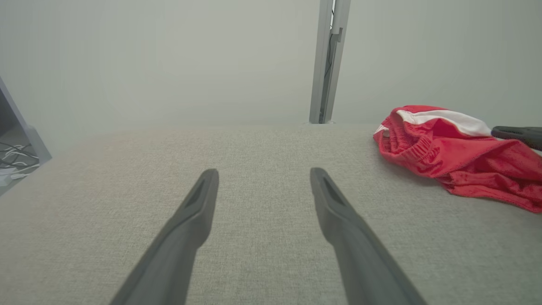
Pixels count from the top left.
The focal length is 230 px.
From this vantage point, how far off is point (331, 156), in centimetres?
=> 31.4
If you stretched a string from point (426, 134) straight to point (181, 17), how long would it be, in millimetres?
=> 597
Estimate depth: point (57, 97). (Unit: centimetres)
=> 66.4
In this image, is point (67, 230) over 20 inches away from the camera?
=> no
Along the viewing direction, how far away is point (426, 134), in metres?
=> 0.287
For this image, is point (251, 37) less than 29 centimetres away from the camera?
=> no
